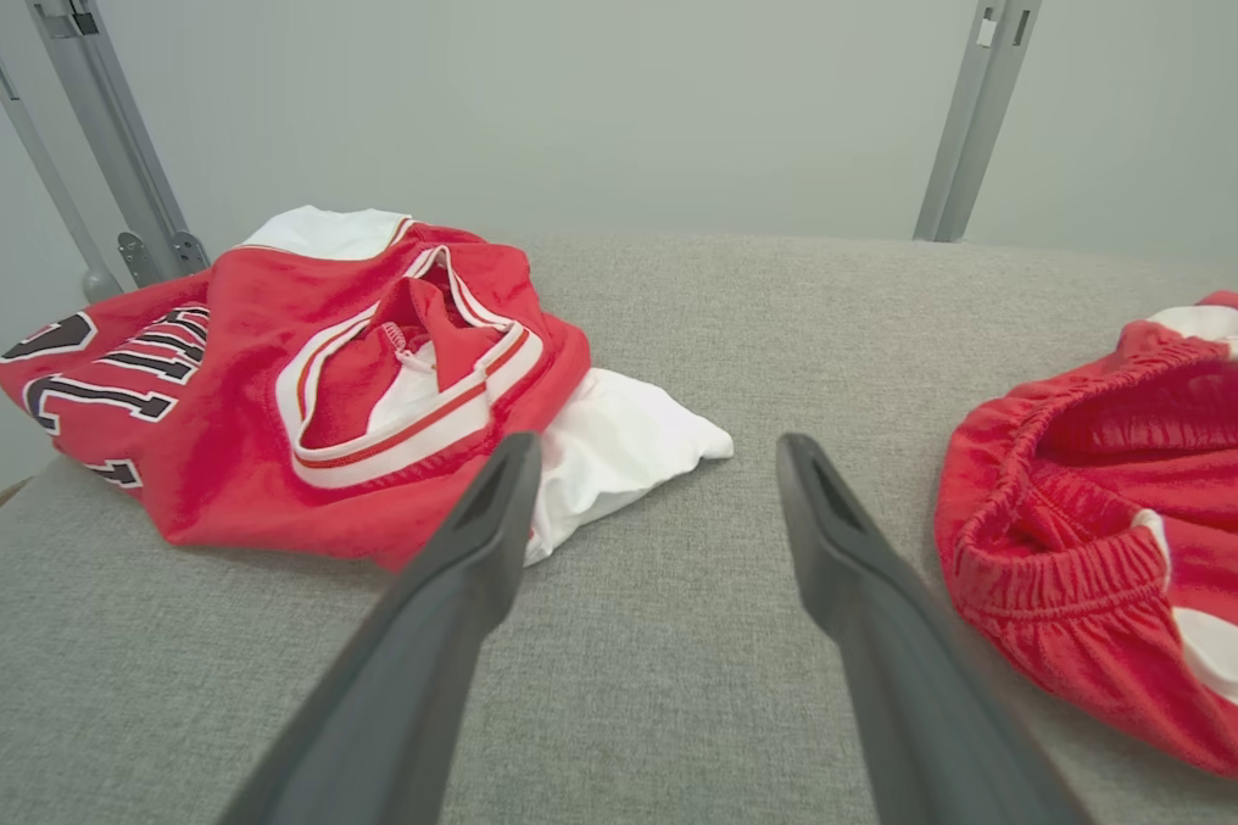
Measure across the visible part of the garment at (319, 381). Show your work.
Physical size ≈ 28.6 cm
Endpoints: (12, 347), (713, 426)
Size in the image = √((713 - 12)² + (426 - 347)²) = 705 px
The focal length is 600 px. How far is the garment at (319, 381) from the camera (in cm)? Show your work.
Depth = focal length × physical size / size in the image = 600 × 28.6 / 705 = 24.3 cm
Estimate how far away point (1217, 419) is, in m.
0.198
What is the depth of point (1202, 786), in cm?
14.6
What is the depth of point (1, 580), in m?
0.192
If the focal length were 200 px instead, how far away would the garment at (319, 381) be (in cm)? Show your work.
Depth = focal length × physical size / size in the image = 200 × 28.6 / 705 = 8.1 cm
